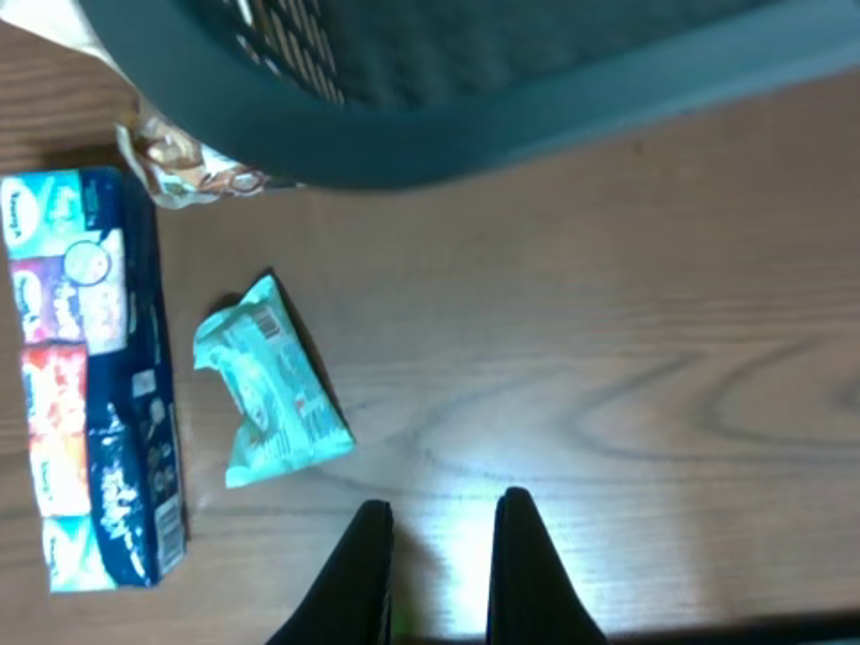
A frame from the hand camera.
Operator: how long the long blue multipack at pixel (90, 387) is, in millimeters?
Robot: Estimated 258 millimeters.
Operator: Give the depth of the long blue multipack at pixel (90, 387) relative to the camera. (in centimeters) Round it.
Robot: Looks like 35 centimeters.
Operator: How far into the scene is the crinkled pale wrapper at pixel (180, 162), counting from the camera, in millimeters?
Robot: Depth: 361 millimeters.
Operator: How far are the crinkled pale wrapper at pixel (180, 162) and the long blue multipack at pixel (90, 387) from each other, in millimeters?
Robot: Around 148 millimeters, point to point.
